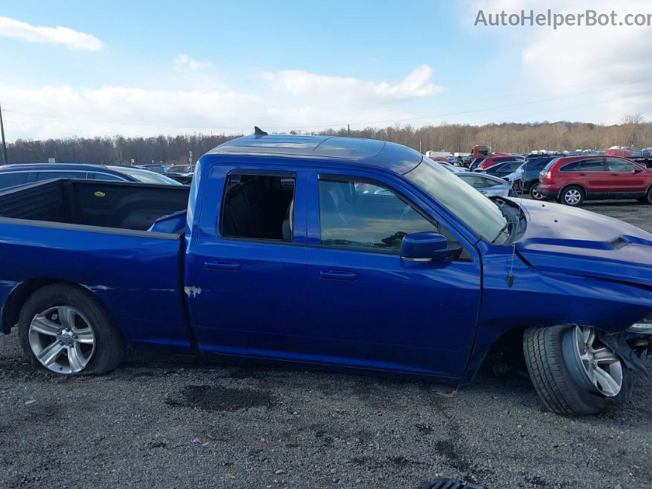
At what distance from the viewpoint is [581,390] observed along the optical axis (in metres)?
3.65

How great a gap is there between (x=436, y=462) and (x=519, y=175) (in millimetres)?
20910

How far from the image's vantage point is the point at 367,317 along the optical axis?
150 inches

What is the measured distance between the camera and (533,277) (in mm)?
3623

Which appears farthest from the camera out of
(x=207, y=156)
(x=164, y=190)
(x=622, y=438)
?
(x=164, y=190)

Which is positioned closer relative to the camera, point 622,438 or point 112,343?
point 622,438

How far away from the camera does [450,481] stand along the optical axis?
9.94ft

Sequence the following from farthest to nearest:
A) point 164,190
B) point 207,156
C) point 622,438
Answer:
point 164,190 → point 207,156 → point 622,438

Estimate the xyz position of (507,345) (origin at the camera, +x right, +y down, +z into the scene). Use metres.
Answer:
(1.28, 0.72, 4.02)

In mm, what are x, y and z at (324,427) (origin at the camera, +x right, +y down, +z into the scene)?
(-8, 1190, 3650)

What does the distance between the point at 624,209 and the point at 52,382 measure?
698 inches

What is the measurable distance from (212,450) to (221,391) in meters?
0.84

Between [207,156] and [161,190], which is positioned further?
[161,190]

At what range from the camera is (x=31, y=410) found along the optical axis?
3950mm

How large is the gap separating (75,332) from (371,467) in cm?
268

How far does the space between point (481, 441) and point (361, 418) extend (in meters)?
0.77

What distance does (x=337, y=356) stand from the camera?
13.2 feet

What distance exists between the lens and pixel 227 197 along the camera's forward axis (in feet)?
13.4

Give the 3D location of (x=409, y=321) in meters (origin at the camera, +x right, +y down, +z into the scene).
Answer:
(0.55, 0.51, 3.77)

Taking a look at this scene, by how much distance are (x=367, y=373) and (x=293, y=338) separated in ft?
1.95

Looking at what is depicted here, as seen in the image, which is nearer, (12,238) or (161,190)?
(12,238)

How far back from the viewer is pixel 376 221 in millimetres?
3874

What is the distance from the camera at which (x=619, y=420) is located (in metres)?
3.74
